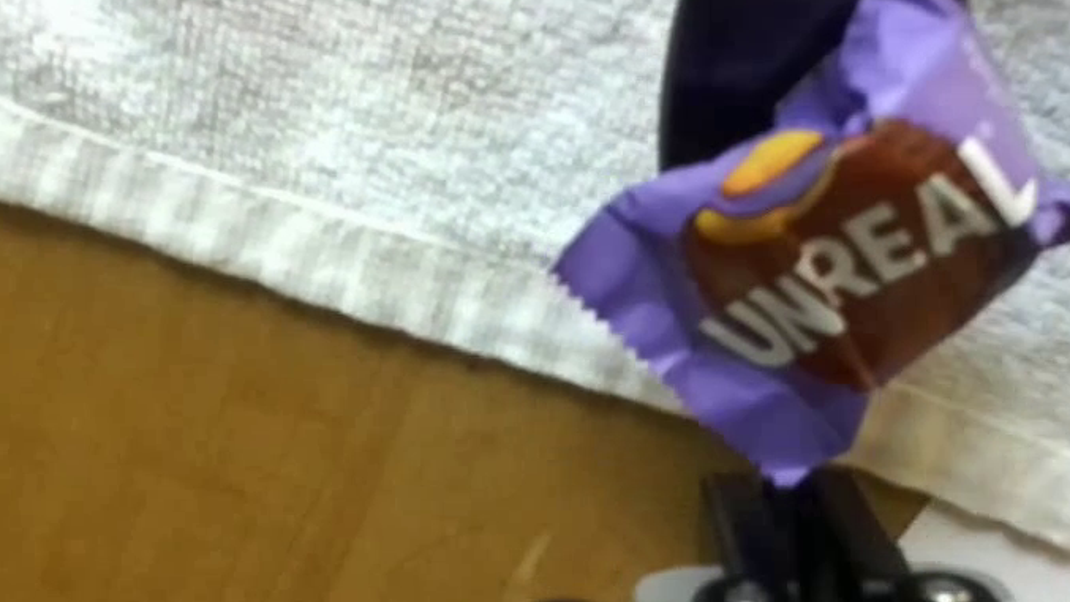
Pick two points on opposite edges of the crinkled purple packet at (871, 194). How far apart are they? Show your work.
Real span ≈ 5.2 cm
Opposite edges: (674, 389), (995, 73)
Span in the image = √((995 − 674)² + (389 − 73)²) = 450 px
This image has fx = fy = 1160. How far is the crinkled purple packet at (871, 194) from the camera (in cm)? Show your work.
Distance = focal length × real span / span in the image = 1160 × 5.2 / 450 = 13.4 cm
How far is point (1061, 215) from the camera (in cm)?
13.1
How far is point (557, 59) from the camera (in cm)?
17.2
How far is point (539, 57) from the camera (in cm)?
17.2
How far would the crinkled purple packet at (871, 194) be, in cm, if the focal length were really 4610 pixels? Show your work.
Distance = focal length × real span / span in the image = 4610 × 5.2 / 450 = 53.3 cm
